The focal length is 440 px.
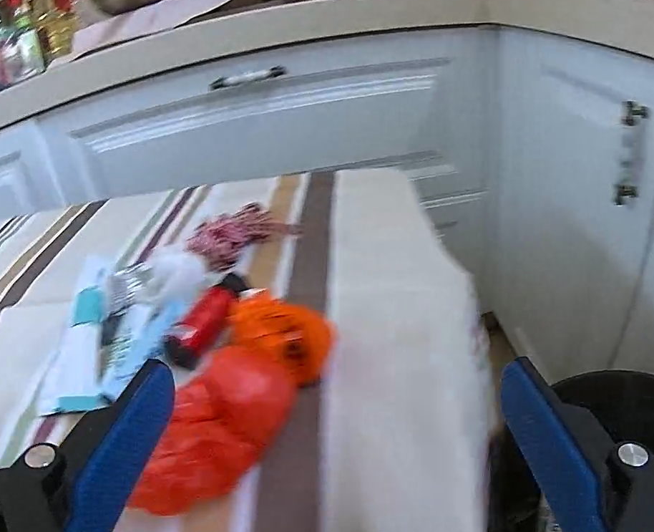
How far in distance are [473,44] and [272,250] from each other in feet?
1.78

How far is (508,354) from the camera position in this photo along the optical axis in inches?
35.76

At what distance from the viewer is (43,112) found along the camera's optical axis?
2.004ft

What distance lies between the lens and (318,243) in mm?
338

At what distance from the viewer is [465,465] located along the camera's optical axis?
0.17 m

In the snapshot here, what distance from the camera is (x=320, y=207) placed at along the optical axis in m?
0.39

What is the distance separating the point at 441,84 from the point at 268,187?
1.333 ft

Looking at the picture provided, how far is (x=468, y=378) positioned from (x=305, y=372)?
83 millimetres

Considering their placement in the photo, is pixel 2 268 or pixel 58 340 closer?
pixel 58 340

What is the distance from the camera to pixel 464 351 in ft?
0.75

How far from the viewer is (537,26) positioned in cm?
47.8

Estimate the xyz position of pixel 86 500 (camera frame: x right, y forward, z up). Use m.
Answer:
(-0.045, 0.065, -0.044)

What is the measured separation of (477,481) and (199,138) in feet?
2.17

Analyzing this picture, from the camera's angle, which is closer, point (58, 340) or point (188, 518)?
point (188, 518)

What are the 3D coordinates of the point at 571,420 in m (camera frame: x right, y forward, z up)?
(0.051, 0.079, -0.033)

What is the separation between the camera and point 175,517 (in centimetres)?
16.2

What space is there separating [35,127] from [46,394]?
1.998 feet

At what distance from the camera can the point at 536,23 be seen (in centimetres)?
48.0

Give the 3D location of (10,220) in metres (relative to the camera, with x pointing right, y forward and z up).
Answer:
(-0.463, 0.520, 0.059)

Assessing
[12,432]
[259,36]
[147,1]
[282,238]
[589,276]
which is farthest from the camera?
[147,1]

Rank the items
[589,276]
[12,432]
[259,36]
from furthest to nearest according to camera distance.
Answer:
[259,36]
[589,276]
[12,432]

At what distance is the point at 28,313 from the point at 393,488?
0.32 meters
